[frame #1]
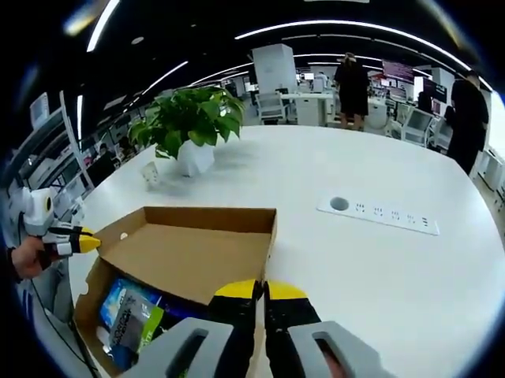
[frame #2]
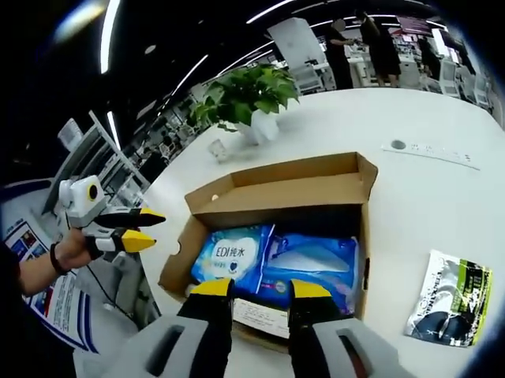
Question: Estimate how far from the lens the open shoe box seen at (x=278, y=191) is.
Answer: 29.2 cm

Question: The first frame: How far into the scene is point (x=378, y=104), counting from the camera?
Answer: 185.7 cm

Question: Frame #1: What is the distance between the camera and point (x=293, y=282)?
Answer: 21.7 cm

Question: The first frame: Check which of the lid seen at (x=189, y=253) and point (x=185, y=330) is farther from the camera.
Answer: the lid seen at (x=189, y=253)

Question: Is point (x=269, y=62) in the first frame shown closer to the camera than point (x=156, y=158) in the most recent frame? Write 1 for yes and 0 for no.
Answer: 0

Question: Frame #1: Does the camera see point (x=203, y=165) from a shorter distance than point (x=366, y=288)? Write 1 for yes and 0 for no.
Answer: 0

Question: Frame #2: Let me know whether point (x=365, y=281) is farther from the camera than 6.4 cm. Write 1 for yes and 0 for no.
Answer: 1

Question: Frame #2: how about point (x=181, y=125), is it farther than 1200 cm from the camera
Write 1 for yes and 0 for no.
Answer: 0

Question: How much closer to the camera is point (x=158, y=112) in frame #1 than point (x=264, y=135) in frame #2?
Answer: 25.5 cm

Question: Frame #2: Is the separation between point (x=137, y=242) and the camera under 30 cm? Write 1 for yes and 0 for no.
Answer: 1

